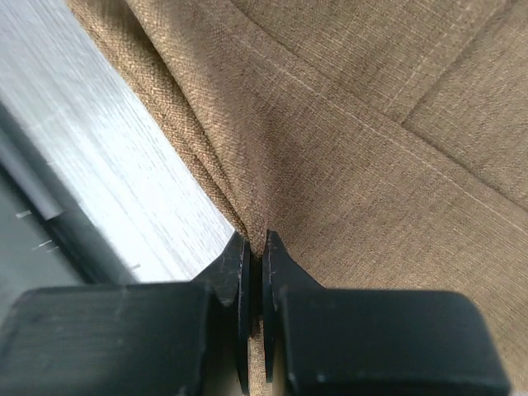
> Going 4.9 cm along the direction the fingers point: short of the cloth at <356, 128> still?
no
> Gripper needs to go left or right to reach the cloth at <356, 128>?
right
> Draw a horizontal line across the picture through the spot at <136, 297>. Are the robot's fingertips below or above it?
above
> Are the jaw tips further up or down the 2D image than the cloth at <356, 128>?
down
